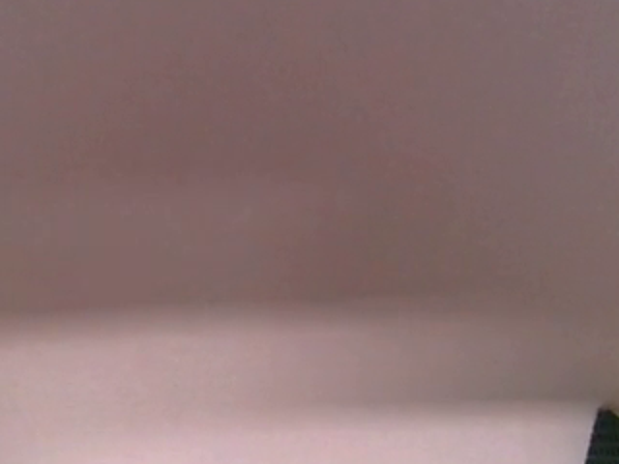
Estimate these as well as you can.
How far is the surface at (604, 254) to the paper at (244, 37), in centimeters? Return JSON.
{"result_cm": 4.6}

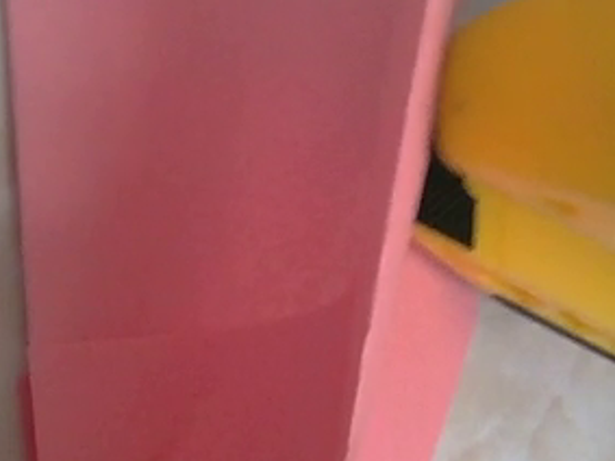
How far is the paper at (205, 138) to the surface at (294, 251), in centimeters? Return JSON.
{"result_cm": 2.1}

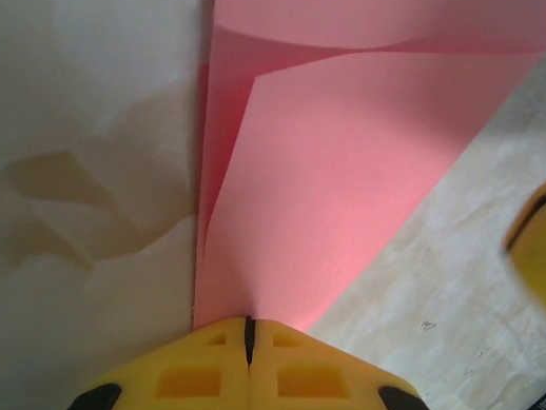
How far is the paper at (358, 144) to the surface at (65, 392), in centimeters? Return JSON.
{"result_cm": 7.5}

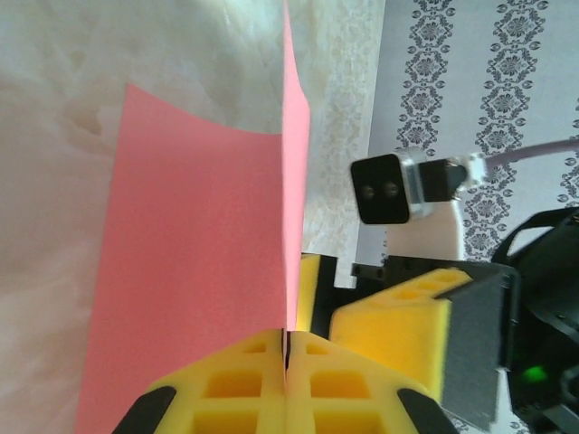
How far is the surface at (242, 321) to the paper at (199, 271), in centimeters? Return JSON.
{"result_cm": 4.0}

